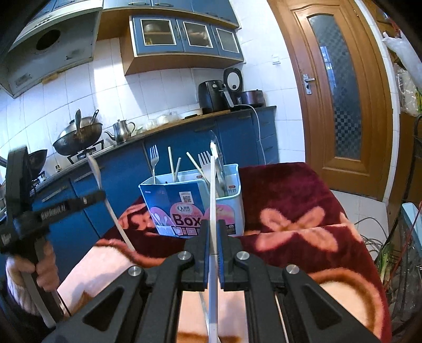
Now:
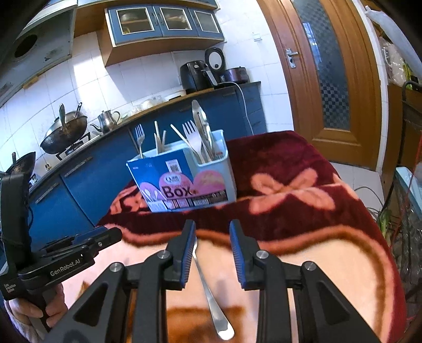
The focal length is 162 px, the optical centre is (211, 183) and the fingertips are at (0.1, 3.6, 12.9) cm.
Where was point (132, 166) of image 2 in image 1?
[144, 190]
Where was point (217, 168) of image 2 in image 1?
[229, 203]
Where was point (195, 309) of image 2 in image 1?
[194, 335]
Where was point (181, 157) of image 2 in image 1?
[195, 190]
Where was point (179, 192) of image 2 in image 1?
[189, 221]
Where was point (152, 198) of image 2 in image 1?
[162, 222]
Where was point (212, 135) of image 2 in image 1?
[227, 168]
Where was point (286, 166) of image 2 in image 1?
[295, 202]
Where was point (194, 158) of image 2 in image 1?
[207, 192]
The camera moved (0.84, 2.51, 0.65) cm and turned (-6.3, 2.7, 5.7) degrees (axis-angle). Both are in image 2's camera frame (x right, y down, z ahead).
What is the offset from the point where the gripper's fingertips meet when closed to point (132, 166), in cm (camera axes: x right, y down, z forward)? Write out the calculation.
Match in image 1: (144, 190)
Lens distortion: too large to triangulate
Depth ≈ 27.1 cm
Right of the camera ≈ -14.6 cm
Down from the camera ≈ -3.0 cm
Offset = (right, down, depth) - fingertips = (-14.6, -3.0, 27.1) - (0.1, 3.6, 12.9) = (-14.7, -6.6, 14.2) cm
If I closed now, would that point be between the fingertips? no
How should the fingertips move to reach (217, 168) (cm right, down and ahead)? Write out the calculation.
Match in image 1: (229, 203)
Lens distortion: small
With the camera's turn undone = (229, 203) rotated by (6.3, -2.7, -5.7) degrees = (222, 184)
Parallax in y = 184 - 168 = 16 px
Pixels from centre = 184 - 183 = 1 px
Depth = (focal length × move down - pixels from centre × move ahead) / parallax = (162 × 2.51 - 1 × 0.65) / 16 = (406.62 - 0.65) / 16 = 405.97 / 16 = 25.4 cm
Right of the camera = (x - centre x) × depth / focal length = (217 - 211) × 25.4 / 162 = 0.9 cm
Down from the camera = (y - centre y) × depth / focal length = (168 - 183) × 25.4 / 162 = -2.4 cm
Offset = (right, down, depth) - fingertips = (0.9, -2.4, 25.4) - (0.1, 3.6, 12.9) = (0.8, -6.0, 12.5) cm
If I closed now, would that point be between the fingertips? no
